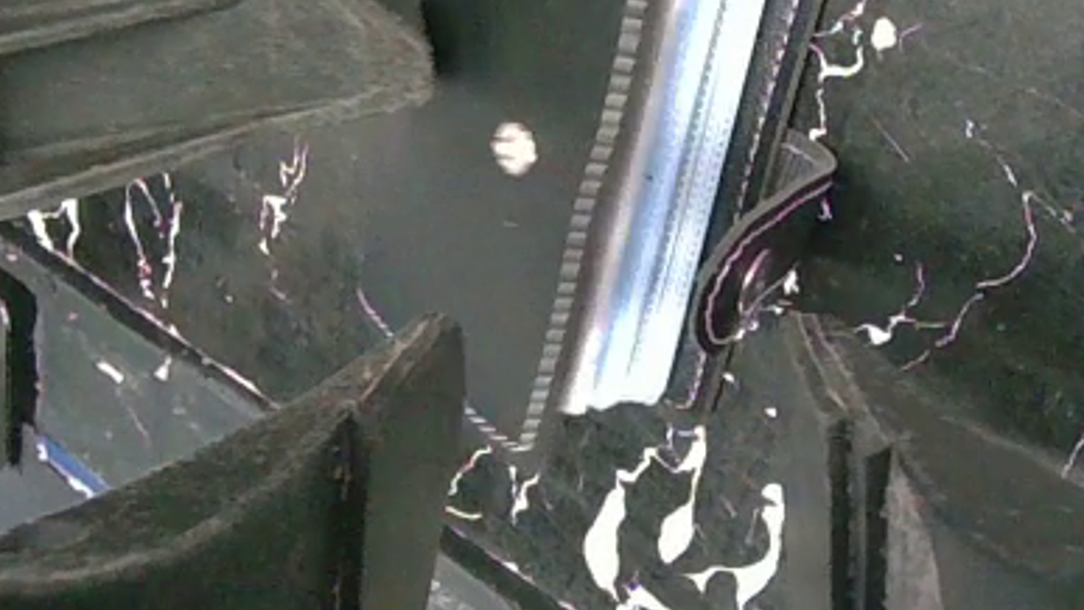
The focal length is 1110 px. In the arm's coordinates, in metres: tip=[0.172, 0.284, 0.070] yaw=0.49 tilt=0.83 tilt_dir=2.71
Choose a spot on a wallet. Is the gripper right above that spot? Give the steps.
Wallet: pixel (603, 186)
Going straight down, the gripper lands at: (735, 272)
Gap right in the picture ≈ -0.022 m
Gap up in the picture ≈ 0.012 m
Picture right, in the arm's axes = (cos(yaw), sin(yaw)) = (cos(0.49), sin(0.49)) = (0.882, 0.471)
Picture up, in the arm's axes = (-sin(yaw), cos(yaw)) = (-0.471, 0.882)
Move = gap right × picture right + gap up × picture up = -0.022 × (0.882, 0.471) + 0.012 × (-0.471, 0.882) = (-0.025, 0.000) m
Target = tip + move = (0.172, 0.284) + (-0.025, 0.000) = (0.147, 0.284) m
Length of the move = √((-0.025)² + 0.000²) = 0.025 m
Lined up (within 0.02 m)? 0.025 ≥ 0.02, so no
